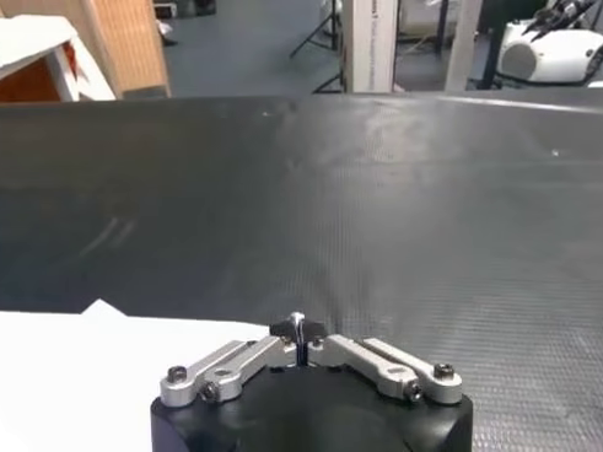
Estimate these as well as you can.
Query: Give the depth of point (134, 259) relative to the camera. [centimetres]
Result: 28.7
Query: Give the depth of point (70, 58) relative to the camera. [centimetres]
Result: 107.1
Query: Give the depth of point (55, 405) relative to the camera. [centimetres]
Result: 19.6
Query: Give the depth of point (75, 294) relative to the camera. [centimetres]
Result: 26.3
